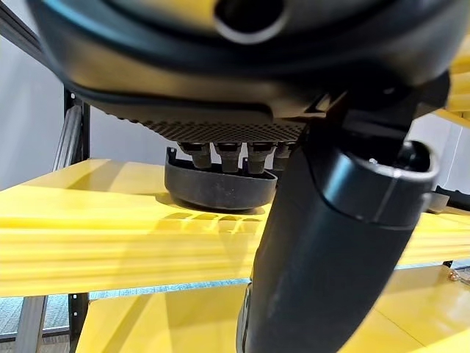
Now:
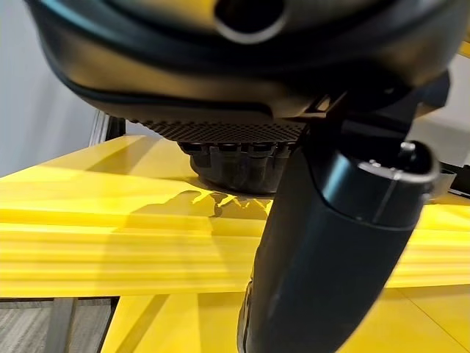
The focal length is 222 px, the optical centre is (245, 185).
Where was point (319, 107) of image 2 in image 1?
on the gripper
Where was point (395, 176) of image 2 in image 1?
on the gripper
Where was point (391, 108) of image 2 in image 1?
on the gripper
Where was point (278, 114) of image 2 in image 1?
on the gripper
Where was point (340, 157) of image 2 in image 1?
on the gripper
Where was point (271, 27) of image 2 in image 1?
on the gripper
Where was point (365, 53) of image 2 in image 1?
on the gripper
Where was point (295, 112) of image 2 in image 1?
on the gripper
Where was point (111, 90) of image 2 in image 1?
on the gripper
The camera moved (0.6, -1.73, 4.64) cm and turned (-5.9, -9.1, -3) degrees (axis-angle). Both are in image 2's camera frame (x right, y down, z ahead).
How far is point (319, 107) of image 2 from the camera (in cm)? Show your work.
Same point in image 1: it moves with the camera, so can't triangulate
Depth ≈ 5.9 cm
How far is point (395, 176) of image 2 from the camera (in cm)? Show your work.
Same point in image 1: it moves with the camera, so can't triangulate
Depth ≈ 4.5 cm
